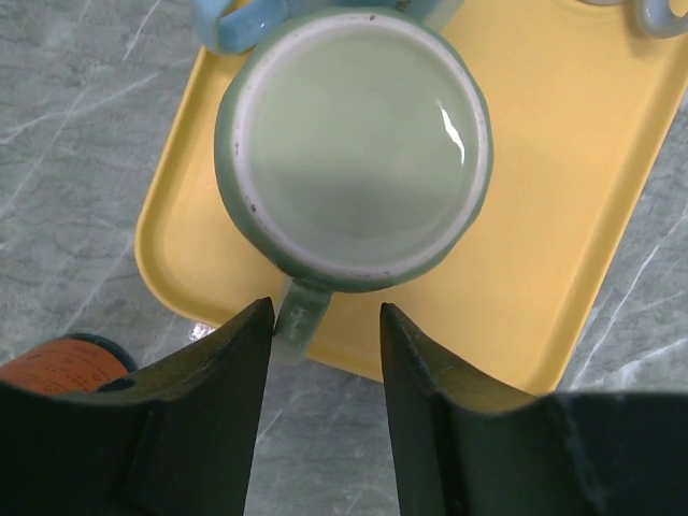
To place the yellow tray near [584, 91] at the mug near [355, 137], the robot would have to move it horizontally to the left in the image.
depth from camera, the yellow tray near [584, 91] vs the mug: farther
